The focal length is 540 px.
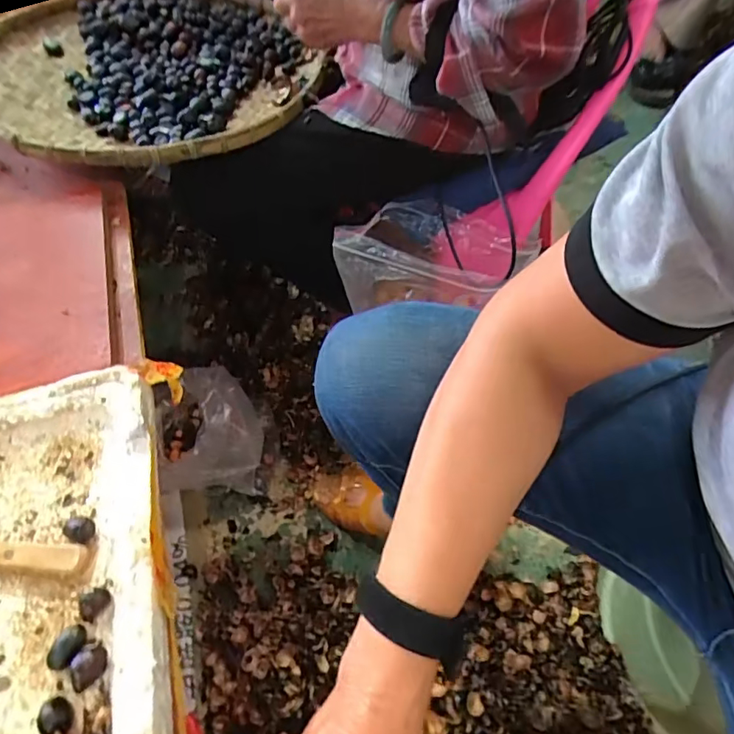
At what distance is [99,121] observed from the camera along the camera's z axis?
0.75 m

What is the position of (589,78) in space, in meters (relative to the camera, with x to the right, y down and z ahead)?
(0.325, -0.421, 0.775)

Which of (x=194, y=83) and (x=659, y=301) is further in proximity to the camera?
(x=194, y=83)

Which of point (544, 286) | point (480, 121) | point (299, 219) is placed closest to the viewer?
point (544, 286)

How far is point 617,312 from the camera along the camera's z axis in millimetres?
281

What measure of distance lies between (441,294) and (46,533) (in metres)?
0.48

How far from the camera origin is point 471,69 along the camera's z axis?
59.0cm

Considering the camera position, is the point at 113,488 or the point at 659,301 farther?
the point at 113,488

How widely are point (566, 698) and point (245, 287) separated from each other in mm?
835

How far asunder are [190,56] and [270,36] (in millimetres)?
139

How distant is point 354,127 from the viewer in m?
0.69

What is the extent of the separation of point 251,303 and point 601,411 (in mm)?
798

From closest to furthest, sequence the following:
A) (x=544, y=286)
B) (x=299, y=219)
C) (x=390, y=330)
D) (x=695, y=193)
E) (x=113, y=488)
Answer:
(x=695, y=193) → (x=544, y=286) → (x=390, y=330) → (x=113, y=488) → (x=299, y=219)

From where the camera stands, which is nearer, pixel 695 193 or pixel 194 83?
pixel 695 193

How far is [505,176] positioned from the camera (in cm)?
77.6

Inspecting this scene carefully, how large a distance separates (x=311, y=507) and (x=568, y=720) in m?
0.43

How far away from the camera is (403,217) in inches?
29.25

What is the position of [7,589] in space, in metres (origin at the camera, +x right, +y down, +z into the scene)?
(-0.274, 0.169, 0.419)

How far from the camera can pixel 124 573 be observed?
15.99 inches

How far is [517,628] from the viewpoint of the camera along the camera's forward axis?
27.96 inches

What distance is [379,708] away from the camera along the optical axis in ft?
0.93

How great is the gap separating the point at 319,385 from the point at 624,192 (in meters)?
0.26

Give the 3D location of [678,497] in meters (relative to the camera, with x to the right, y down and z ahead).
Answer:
(0.228, 0.095, 0.396)
